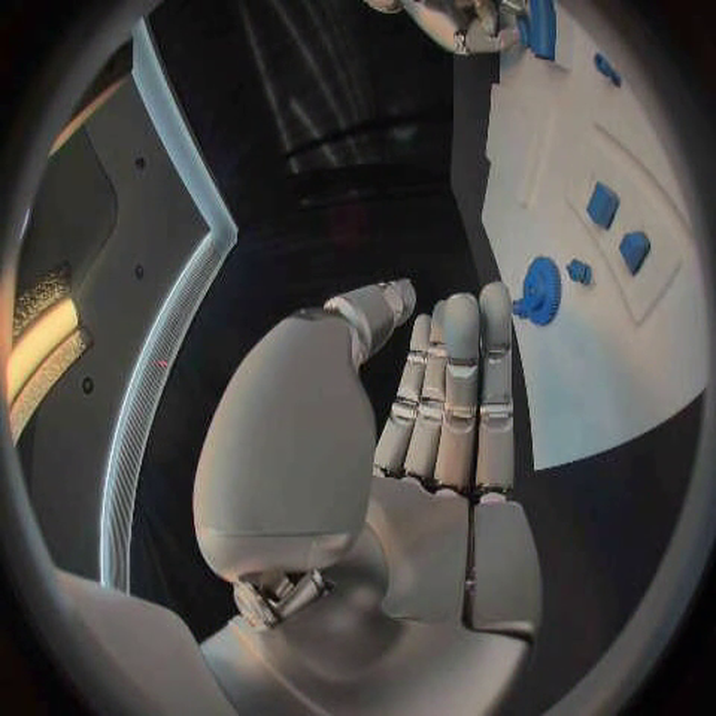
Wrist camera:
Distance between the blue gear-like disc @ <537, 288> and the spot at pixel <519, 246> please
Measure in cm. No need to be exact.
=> About 8 centimeters, straight-line.
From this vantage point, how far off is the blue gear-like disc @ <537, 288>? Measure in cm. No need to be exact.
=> 15 centimeters, roughly.
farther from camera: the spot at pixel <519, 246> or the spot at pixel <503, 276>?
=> The spot at pixel <503, 276>.
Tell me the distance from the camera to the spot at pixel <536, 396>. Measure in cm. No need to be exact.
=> The depth is 17 centimeters.
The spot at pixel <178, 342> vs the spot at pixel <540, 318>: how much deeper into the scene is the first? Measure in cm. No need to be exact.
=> 82 centimeters.
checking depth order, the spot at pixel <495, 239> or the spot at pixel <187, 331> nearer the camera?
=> The spot at pixel <495, 239>, I think.
